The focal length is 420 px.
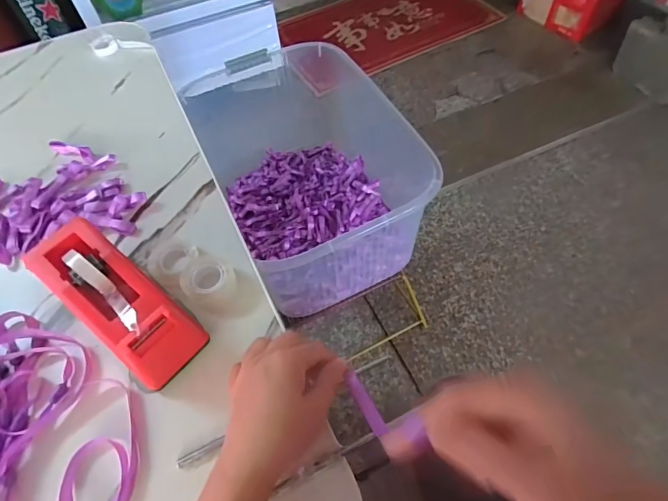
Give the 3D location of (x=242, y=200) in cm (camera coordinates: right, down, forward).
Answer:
(-19.7, -10.7, 91.4)

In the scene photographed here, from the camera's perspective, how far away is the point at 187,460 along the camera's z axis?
0.320m

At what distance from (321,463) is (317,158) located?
2.623 ft

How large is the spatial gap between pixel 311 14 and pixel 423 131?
3.072ft

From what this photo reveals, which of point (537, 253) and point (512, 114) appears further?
point (512, 114)

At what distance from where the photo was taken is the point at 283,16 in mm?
2099

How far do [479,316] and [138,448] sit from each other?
1.004 meters

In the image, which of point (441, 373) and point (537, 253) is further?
point (537, 253)

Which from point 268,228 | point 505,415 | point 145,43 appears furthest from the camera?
point 268,228

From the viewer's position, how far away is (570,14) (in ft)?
6.033

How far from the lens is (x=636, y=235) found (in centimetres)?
130.7

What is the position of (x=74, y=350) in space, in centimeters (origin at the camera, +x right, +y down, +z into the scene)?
(-22.7, 8.7, 37.2)

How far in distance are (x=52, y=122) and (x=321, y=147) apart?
0.601 metres

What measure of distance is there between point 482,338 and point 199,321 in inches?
36.35

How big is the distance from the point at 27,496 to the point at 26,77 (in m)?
0.566

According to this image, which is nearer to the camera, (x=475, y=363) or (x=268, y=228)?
(x=268, y=228)

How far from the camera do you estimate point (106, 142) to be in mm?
534

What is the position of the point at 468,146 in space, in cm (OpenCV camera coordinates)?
(48.9, -37.9, 154.9)

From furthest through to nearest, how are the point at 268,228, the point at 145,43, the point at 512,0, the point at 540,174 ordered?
the point at 512,0 > the point at 540,174 > the point at 268,228 > the point at 145,43

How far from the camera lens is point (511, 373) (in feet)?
3.577

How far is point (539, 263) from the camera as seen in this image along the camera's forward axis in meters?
1.256

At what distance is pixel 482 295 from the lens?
1.208 metres

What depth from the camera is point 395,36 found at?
194.1 centimetres
